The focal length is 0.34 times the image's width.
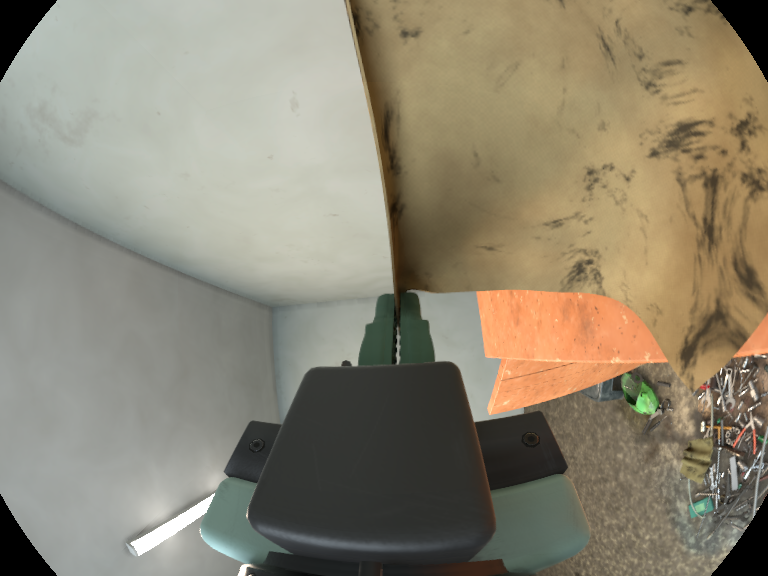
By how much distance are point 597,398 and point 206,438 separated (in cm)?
242.0

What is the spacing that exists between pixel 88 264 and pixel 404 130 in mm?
1479

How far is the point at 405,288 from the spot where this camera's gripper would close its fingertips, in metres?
0.01

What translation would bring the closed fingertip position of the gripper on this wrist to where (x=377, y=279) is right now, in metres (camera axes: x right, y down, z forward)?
(-0.060, -0.077, 1.878)

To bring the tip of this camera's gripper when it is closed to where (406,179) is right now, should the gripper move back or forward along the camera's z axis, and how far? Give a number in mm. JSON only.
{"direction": "back", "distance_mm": 26}

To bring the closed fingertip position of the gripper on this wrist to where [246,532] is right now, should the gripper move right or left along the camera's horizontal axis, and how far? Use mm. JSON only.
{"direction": "left", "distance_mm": 37}

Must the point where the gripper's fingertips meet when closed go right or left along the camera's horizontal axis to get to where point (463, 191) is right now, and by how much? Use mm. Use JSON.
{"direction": "right", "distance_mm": 37}

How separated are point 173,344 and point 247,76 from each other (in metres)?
1.54

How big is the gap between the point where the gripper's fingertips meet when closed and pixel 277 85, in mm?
568

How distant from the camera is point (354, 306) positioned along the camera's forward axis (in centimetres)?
266.6

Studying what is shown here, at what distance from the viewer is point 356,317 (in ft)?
8.66

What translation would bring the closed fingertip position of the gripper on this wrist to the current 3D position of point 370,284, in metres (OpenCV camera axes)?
(-0.122, -0.040, 2.009)

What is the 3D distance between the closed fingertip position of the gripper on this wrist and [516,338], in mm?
333

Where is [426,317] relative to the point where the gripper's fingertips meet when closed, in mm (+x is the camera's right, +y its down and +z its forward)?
(415, 284, 2421)

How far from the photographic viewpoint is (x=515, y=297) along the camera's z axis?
0.40 m

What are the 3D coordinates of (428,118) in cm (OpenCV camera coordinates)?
(2.4, -9.2, 12.1)

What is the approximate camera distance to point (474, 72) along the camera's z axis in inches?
3.81

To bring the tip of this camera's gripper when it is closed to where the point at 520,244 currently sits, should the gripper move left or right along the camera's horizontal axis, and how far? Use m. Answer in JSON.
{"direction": "right", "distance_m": 0.081}

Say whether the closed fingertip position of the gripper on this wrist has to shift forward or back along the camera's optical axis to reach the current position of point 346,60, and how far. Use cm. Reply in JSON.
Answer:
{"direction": "forward", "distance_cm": 22.0}

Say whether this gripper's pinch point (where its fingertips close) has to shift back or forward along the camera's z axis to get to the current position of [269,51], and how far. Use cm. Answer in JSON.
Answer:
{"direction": "forward", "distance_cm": 16.0}
